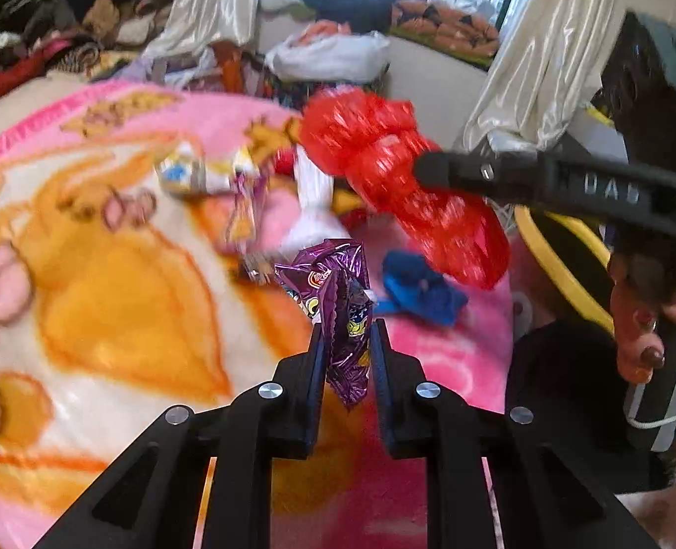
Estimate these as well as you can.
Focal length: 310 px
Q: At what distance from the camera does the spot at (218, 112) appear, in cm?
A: 37.1 centimetres
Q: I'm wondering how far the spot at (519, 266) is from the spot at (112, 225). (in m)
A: 0.430 metres
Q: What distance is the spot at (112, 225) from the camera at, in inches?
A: 7.5 inches
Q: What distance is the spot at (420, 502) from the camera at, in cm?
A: 12.8 centimetres
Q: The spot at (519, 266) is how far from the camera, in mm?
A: 333 millimetres
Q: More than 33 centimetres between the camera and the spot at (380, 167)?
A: no
